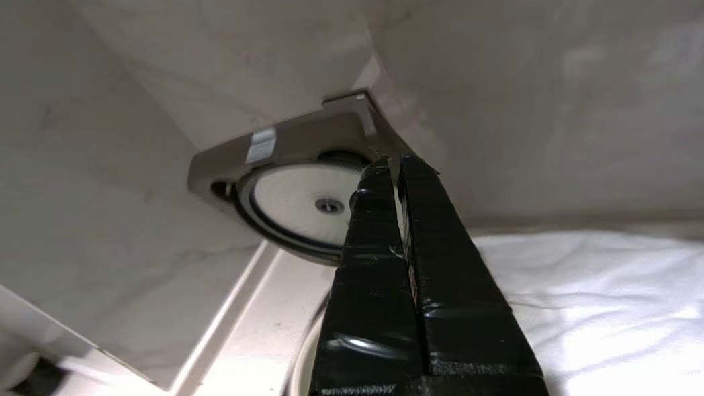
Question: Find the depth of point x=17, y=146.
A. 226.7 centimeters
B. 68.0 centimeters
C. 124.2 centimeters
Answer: B. 68.0 centimeters

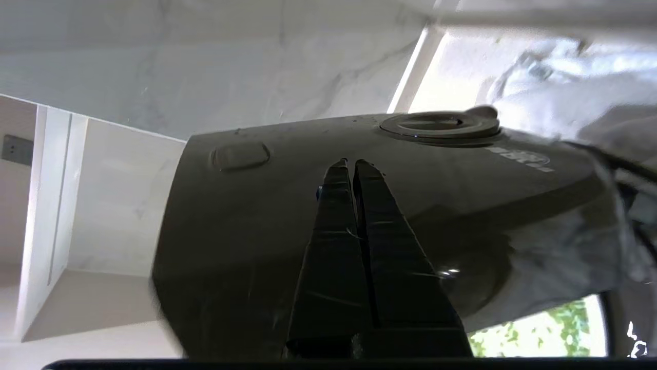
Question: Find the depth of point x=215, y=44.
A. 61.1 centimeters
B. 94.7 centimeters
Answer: A. 61.1 centimeters

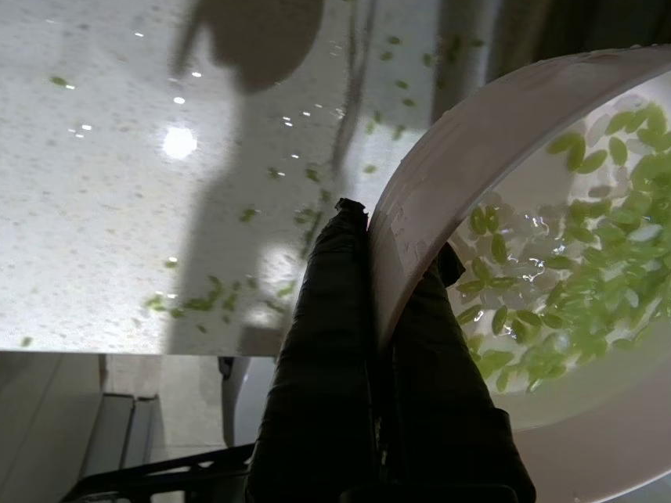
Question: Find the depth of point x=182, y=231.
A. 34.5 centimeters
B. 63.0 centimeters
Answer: A. 34.5 centimeters

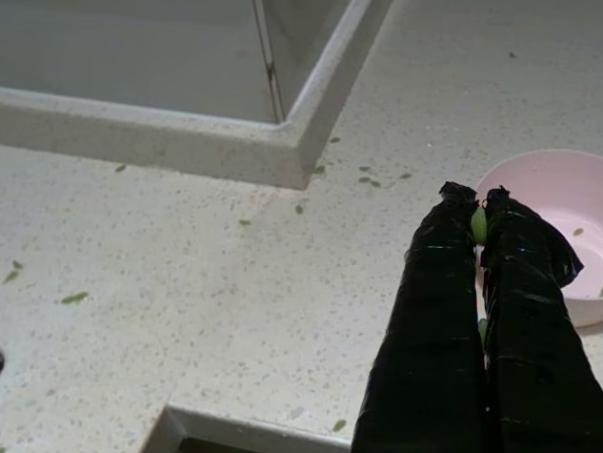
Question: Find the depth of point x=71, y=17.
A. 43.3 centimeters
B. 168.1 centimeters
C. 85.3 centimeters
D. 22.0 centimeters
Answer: A. 43.3 centimeters

